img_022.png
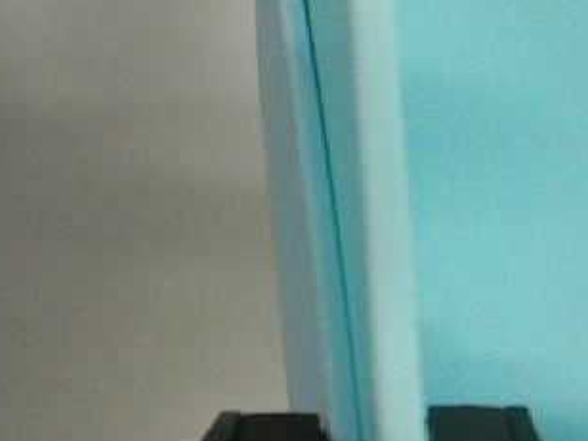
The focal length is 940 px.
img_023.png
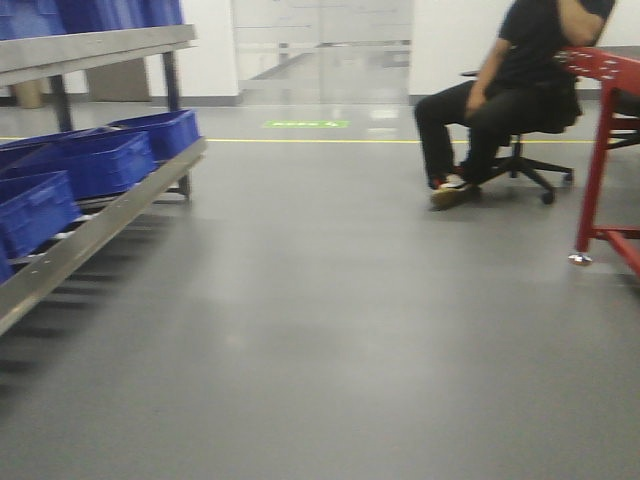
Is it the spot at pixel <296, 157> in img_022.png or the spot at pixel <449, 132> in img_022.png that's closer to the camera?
the spot at pixel <296, 157> in img_022.png

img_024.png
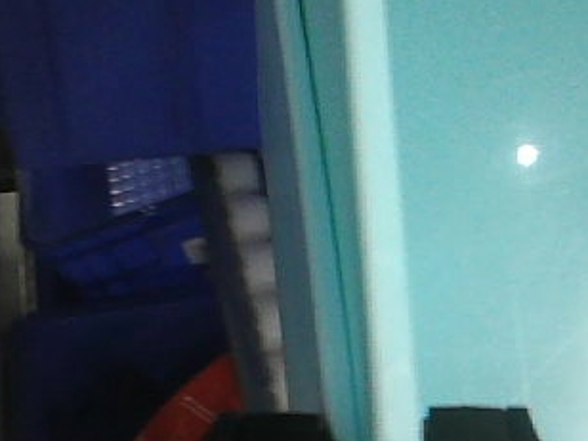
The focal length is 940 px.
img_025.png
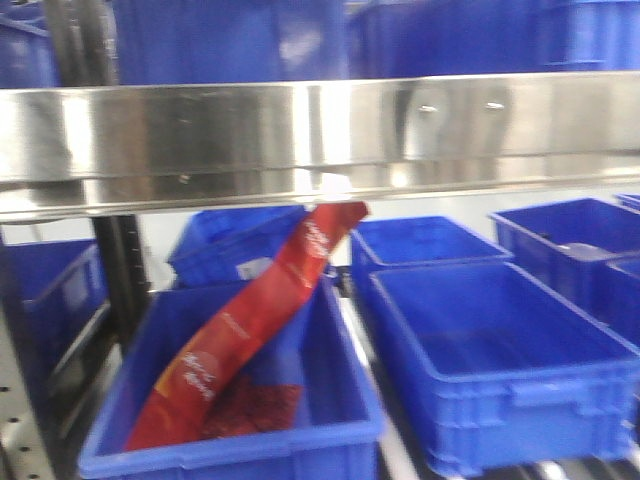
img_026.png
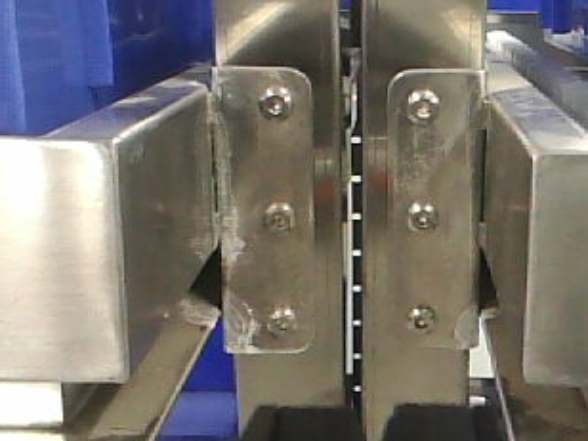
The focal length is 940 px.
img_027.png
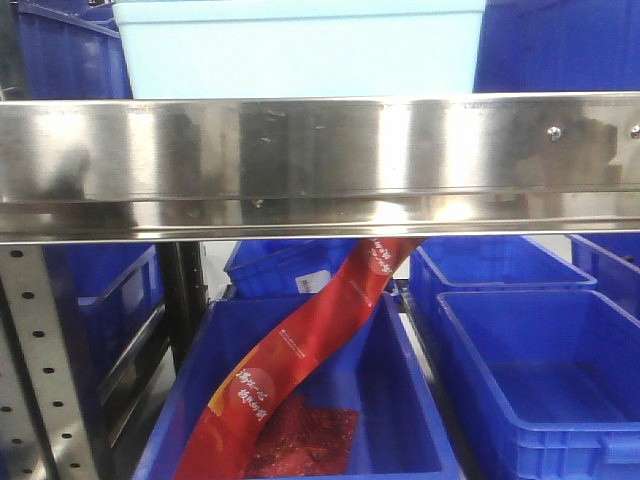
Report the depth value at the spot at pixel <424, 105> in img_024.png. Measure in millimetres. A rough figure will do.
216 millimeters

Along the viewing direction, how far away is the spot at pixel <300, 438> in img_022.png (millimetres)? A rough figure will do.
102 millimeters

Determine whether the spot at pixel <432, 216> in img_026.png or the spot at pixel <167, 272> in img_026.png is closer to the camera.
the spot at pixel <167, 272> in img_026.png

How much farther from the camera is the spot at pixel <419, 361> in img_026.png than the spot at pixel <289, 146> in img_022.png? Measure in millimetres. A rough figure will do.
272 millimeters

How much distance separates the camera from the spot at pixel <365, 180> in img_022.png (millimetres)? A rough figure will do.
91 millimeters

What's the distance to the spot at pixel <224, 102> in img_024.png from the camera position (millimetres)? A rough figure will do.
494 millimeters

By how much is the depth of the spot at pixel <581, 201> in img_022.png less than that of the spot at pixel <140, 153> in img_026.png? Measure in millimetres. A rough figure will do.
70 millimeters

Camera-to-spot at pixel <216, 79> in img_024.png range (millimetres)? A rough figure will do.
482 millimeters

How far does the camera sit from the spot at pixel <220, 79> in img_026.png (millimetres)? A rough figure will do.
354 millimeters

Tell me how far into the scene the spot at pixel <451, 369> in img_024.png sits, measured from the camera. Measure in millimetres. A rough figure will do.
203 millimeters

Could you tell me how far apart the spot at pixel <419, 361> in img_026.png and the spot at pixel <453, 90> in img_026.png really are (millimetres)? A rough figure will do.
124 millimeters

